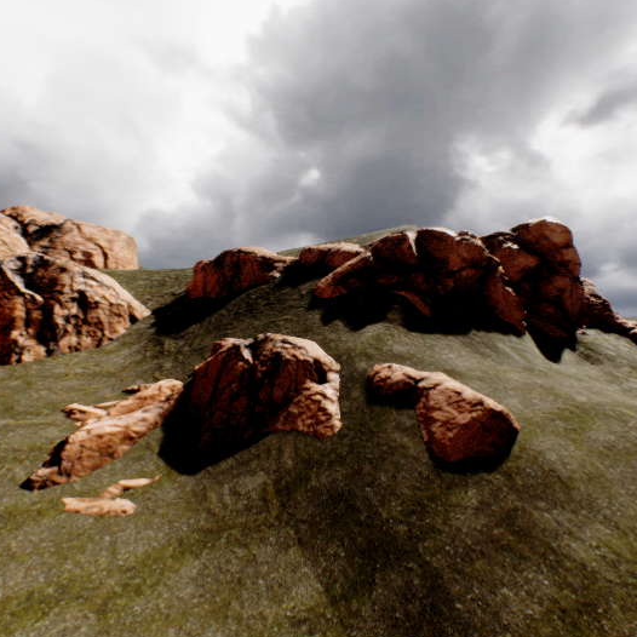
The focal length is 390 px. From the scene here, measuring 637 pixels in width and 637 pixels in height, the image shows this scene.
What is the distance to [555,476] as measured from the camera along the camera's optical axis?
998 cm

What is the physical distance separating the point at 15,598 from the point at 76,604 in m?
1.30

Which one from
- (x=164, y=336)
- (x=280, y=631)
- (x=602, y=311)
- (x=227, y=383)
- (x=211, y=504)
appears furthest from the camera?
(x=602, y=311)

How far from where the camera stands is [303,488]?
36.4 ft

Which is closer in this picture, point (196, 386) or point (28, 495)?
point (28, 495)

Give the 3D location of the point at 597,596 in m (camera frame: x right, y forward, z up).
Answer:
(5.50, 7.69, -5.44)

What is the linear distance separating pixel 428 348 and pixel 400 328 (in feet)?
5.91

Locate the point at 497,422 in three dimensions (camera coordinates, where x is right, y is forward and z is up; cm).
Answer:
(507, 1091, -291)

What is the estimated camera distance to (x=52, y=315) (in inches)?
854

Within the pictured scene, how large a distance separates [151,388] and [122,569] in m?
8.60

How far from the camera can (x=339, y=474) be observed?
439 inches

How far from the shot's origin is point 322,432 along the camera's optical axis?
1264 cm

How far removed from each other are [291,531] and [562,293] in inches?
979

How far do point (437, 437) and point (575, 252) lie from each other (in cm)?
2320

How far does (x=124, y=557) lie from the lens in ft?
32.5

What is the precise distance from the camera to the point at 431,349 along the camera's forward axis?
16.2 meters

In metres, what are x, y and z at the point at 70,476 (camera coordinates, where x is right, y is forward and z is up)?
(-7.51, 12.52, -4.78)

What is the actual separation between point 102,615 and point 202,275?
72.3 feet

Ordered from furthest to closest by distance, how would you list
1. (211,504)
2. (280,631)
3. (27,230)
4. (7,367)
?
(27,230) → (7,367) → (211,504) → (280,631)

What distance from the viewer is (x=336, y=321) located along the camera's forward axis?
18442 mm

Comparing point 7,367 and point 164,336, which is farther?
point 164,336

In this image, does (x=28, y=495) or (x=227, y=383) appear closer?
(x=28, y=495)

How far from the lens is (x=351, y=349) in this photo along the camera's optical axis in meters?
16.1
